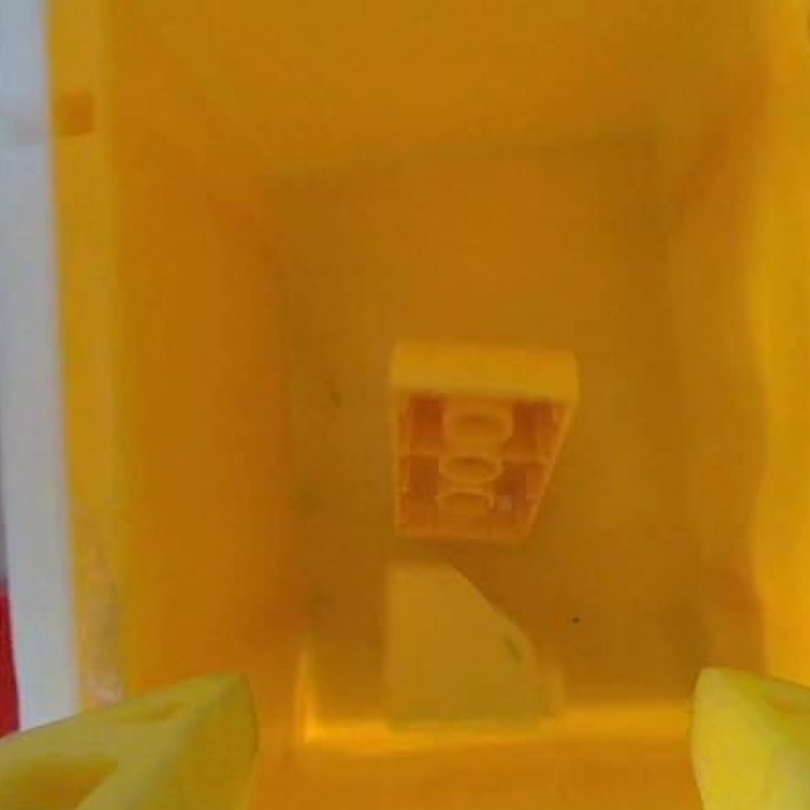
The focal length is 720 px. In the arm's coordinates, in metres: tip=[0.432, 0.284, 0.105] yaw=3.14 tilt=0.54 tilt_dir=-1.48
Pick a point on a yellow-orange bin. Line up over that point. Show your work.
Yellow-orange bin: at (179, 364)
Where the gripper would land: (486, 625)
Error right in the picture: about -0.051 m
Error up in the picture: about 0.051 m
Picture right, in the arm's axes = (cos(yaw), sin(yaw)) = (cos(3.14), sin(3.14)) = (-1.000, 0.002)
Picture up, in the arm's axes = (-sin(yaw), cos(yaw)) = (-0.002, -1.000)
Move = error right * picture right + error up * picture up = -0.051 * (-1.000, 0.002) + 0.051 * (-0.002, -1.000) = (0.051, -0.051) m
New position = tip + move = (0.432, 0.284) + (0.051, -0.051) = (0.483, 0.233) m
Distance to move = sqrt(0.051^2 + (-0.051)^2) = 0.072 m
Lined up before moving (within 0.02 m)? 0.072 >= 0.02, so no
